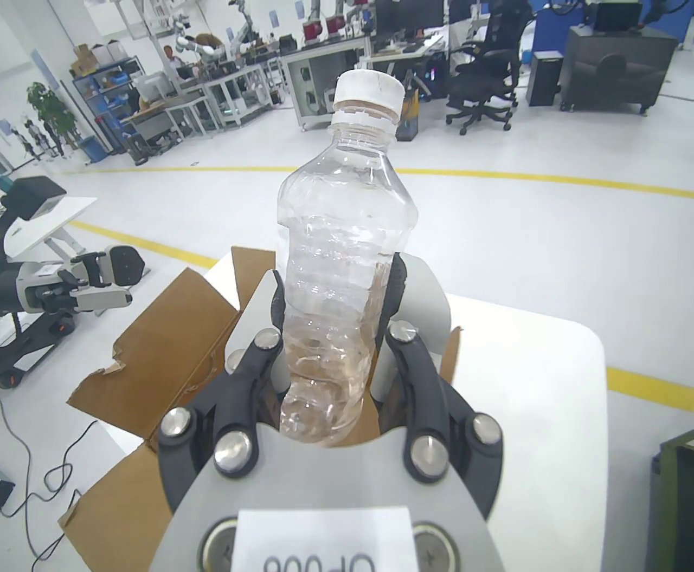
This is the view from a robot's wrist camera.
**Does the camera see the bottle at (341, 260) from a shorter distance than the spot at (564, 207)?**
Yes.

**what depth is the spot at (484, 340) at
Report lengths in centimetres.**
49.3 centimetres.

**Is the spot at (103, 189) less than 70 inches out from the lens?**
No.

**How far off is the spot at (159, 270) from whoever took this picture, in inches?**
78.4 inches.

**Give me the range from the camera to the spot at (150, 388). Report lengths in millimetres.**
352 millimetres.

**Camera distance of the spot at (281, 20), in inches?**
165.2 inches.

